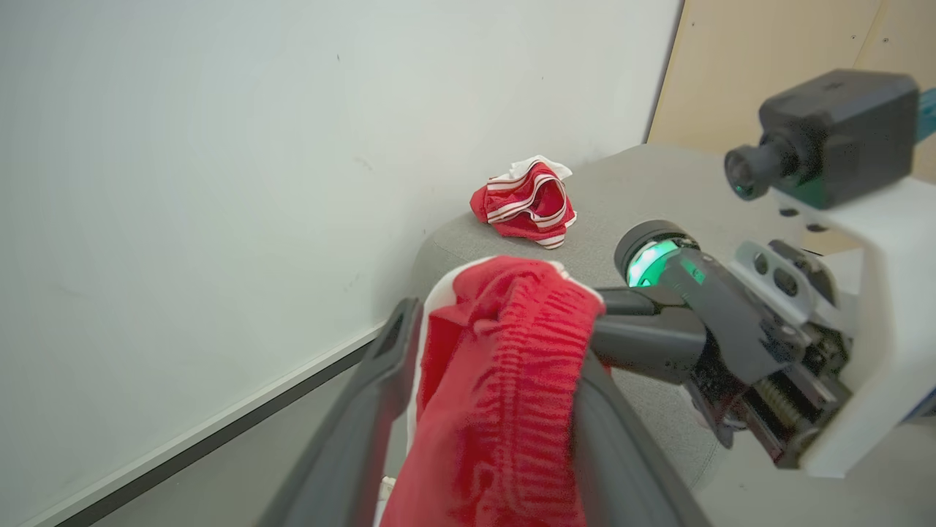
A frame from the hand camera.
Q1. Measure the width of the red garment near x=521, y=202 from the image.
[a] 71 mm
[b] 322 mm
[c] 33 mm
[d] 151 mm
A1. [d]

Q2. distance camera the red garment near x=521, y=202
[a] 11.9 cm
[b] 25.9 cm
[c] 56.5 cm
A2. [c]

